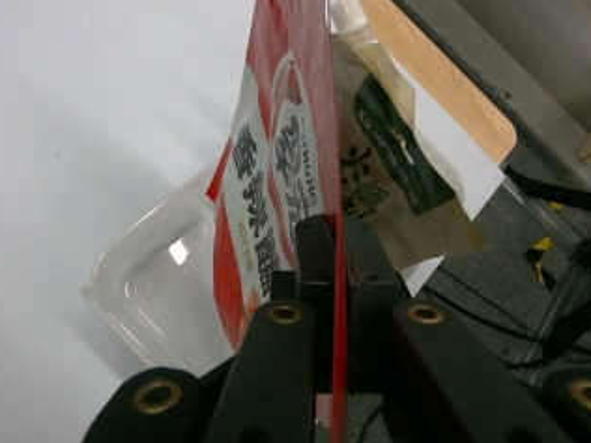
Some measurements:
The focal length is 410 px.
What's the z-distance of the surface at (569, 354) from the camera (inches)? The surface at (569, 354) sits about 46.4 in away.
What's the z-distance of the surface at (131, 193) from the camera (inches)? The surface at (131, 193) sits about 12.3 in away.
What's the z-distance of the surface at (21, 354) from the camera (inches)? The surface at (21, 354) sits about 10.1 in away.
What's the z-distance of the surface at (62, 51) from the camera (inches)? The surface at (62, 51) sits about 13.0 in away.
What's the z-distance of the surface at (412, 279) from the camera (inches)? The surface at (412, 279) sits about 14.0 in away.
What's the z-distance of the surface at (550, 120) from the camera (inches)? The surface at (550, 120) sits about 56.0 in away.
